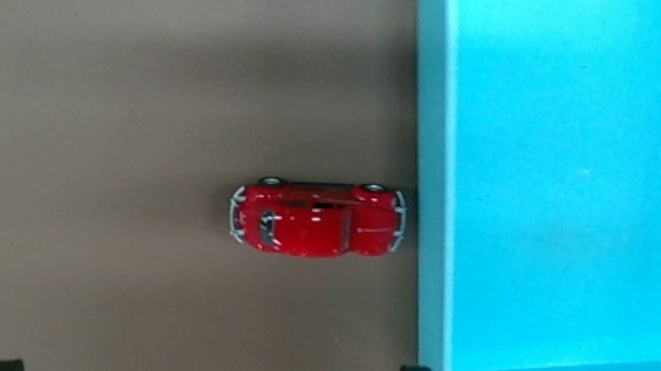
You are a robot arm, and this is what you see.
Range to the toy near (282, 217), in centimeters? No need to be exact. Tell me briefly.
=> Estimated at 40 centimeters.
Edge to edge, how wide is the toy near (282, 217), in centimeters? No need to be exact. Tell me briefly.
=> 5 centimeters, roughly.
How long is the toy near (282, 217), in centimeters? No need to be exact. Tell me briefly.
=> 12 centimeters or so.
